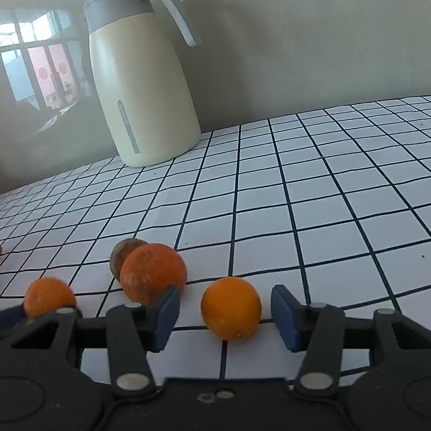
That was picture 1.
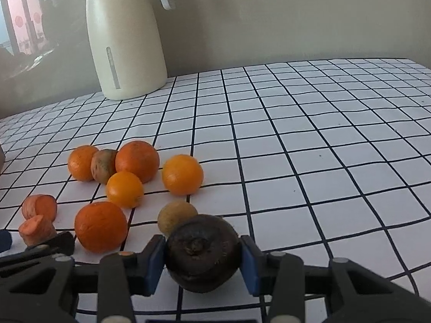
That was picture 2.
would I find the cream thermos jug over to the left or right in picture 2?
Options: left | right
left

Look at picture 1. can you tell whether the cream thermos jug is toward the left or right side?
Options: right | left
left

